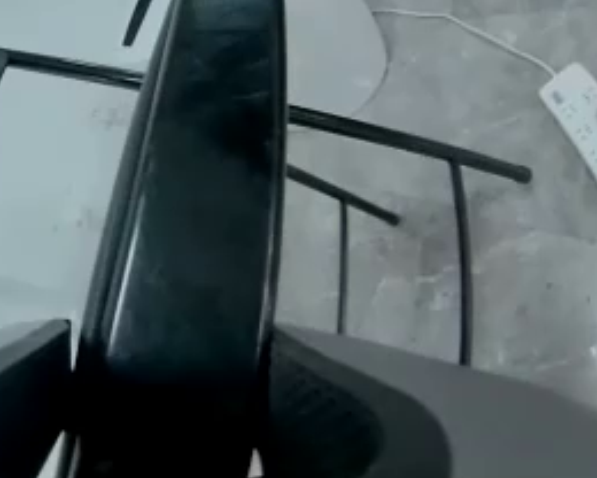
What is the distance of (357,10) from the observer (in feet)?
2.189

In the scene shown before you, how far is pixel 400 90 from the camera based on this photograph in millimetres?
811

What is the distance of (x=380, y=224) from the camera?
79.5 cm

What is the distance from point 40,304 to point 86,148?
550 millimetres

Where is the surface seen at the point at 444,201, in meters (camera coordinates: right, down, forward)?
(0.282, -0.064, 0.708)

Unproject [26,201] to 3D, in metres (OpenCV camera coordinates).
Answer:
(-0.873, -0.087, 0.898)

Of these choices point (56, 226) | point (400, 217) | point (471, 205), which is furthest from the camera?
point (56, 226)

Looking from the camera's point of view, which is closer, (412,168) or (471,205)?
(471,205)

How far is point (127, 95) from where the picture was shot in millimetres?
1020

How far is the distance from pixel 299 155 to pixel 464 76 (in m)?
0.470

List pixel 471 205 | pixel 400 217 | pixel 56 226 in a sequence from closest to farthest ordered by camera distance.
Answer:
pixel 471 205, pixel 400 217, pixel 56 226

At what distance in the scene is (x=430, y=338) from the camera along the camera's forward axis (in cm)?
67.3

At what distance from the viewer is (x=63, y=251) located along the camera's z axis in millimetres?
1043

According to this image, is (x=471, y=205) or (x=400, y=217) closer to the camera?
(x=471, y=205)

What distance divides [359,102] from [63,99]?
91.0 centimetres

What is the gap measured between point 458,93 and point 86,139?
107.4cm

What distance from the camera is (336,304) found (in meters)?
0.830

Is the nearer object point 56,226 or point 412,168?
point 412,168

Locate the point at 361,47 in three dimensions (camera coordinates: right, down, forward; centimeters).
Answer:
(16.4, -40.7, 73.2)

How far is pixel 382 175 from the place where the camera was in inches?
31.87

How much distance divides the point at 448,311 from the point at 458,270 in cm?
7.2

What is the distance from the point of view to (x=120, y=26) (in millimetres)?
921

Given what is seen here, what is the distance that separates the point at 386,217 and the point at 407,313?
195 millimetres
